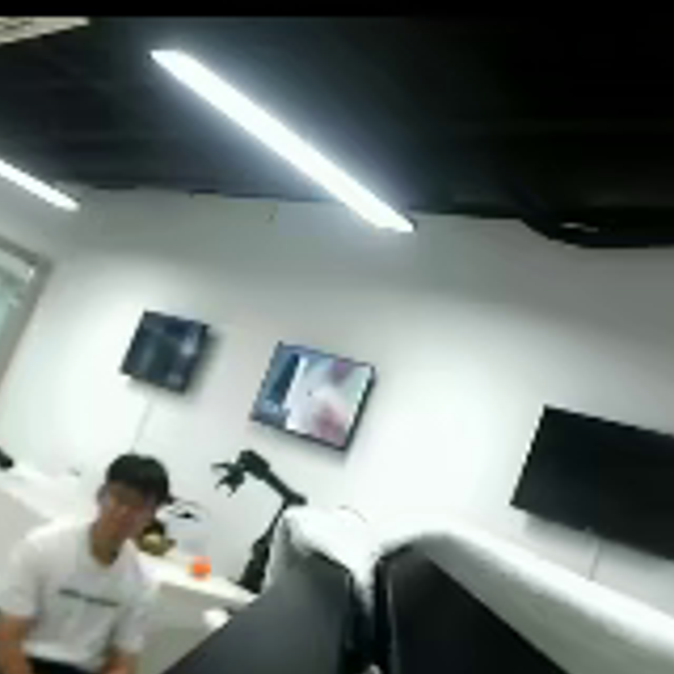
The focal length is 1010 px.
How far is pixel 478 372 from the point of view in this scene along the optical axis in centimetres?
259.6

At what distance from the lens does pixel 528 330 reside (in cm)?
255.2

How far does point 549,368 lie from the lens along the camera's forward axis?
96.95 inches

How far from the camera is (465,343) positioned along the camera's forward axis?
8.749ft

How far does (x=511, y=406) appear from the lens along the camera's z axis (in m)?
2.483

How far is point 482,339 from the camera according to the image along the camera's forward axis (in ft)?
8.641
